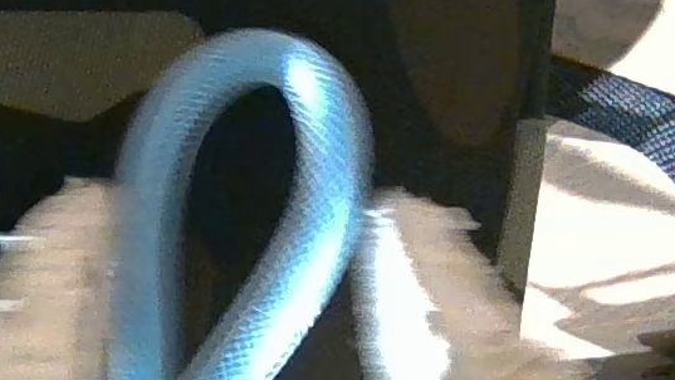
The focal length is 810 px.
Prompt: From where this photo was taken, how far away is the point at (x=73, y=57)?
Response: 13.9 centimetres

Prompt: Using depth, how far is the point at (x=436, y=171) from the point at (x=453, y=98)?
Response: 1.6 centimetres

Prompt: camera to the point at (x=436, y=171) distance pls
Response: 16.6 centimetres

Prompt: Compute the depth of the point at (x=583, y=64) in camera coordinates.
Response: 23.9 centimetres

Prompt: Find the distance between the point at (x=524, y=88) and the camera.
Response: 18.4 centimetres

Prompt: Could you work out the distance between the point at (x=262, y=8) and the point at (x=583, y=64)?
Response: 11.4 centimetres

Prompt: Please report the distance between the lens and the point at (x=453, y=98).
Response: 17.2 centimetres

